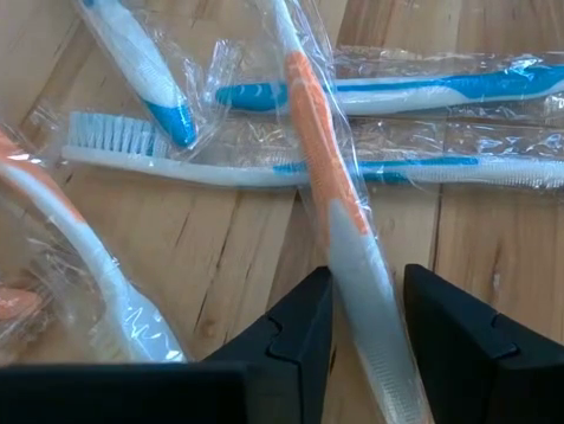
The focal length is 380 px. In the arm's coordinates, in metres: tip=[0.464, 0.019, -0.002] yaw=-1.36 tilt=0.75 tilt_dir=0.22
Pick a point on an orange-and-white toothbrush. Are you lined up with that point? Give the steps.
Orange-and-white toothbrush: at (321, 141)
Going straight down, the gripper lands at: (374, 278)
Offset right in the picture ≈ -0.015 m
Offset up in the picture ≈ 0.035 m
Picture right, in the arm's axes = (cos(yaw), sin(yaw)) = (cos(-1.36), sin(-1.36)) = (0.209, -0.978)
Picture up, in the arm's axes = (-sin(yaw), cos(yaw)) = (0.978, 0.209)
Move = offset right × picture right + offset up × picture up = -0.015 × (0.209, -0.978) + 0.035 × (0.978, 0.209) = (0.031, 0.022) m
New position = tip + move = (0.464, 0.019) + (0.031, 0.022) = (0.495, 0.041) m
Length of the move = √(0.031² + 0.022²) = 0.038 m
Lined up (within 0.02 m)? 0.038 ≥ 0.02, so no
